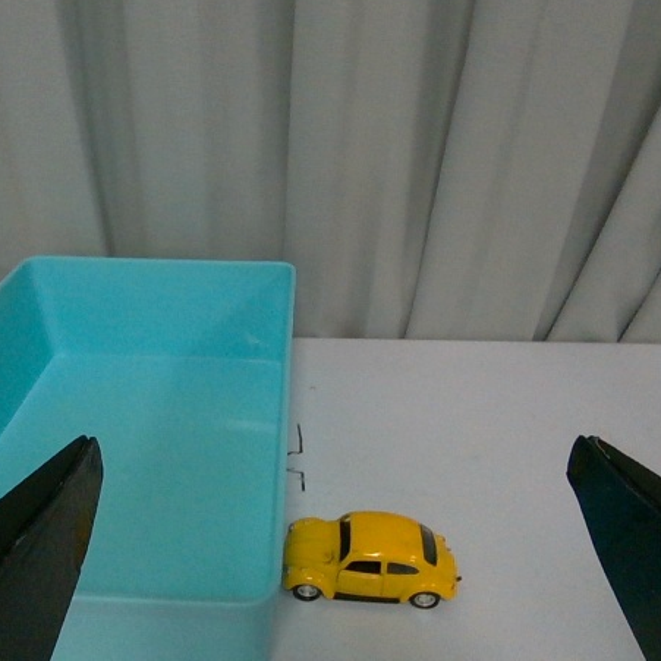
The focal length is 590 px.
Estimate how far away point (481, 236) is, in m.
0.525
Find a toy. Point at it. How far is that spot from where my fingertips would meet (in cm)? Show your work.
Where the fingertips would meet: pixel (326, 441), depth: about 10.2 cm
Toy: pixel (371, 556), depth: about 33.5 cm
Forward = object depth - fingertip depth = 33.5 - 10.2 = 23.3 cm
Right of the fingertips: about 4.7 cm
Down from the fingertips: about 11.6 cm
Total distance = sqrt(forward^2 + right^2 + down^2) = sqrt(23.3^2 + 4.7^2 + 11.6^2) = 26.4 cm
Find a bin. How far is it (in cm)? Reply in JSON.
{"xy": [173, 463], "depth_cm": 44.3}
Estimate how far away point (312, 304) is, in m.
0.579
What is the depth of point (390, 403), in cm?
51.6
